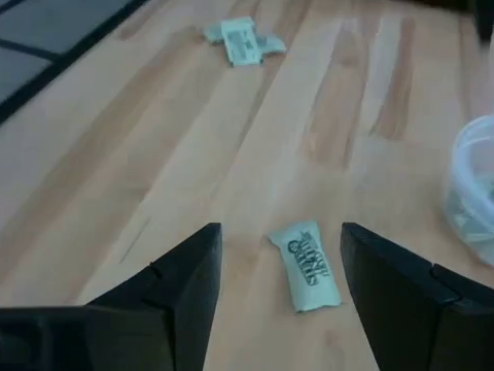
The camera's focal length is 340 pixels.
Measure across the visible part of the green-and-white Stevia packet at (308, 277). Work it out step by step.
Actual size ~ 5.5 cm
Opposite edges: (291, 226), (318, 307)
Apparent size = sqrt((318 - 291)**2 + (307 - 226)**2) = 85 px
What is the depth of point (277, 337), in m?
0.184
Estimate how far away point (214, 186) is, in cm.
24.4
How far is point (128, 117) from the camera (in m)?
0.280
